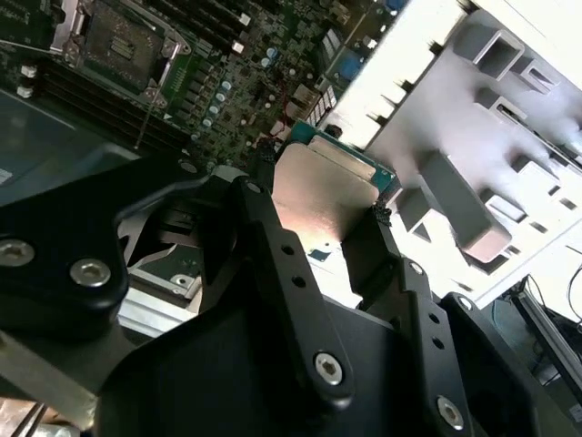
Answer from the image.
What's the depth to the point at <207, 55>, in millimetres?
I'd say 314 millimetres.
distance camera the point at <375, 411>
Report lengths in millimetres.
Approximately 66 millimetres.
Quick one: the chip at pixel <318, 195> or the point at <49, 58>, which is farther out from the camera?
The point at <49, 58> is deeper.
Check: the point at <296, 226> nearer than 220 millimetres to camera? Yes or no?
yes
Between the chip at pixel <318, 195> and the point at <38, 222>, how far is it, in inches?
It's about 3.8 inches.
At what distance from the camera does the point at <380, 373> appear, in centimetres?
Depth: 7.5 centimetres.
